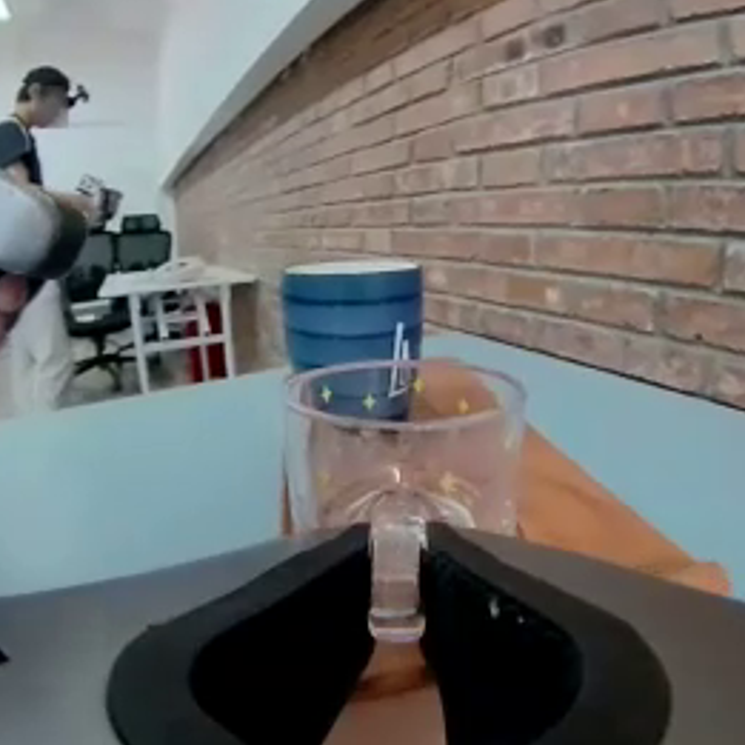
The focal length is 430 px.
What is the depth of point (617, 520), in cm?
14.8
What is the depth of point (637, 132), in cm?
43.1
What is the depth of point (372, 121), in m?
0.87
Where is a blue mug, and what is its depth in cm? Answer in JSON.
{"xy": [343, 309], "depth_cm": 19.9}
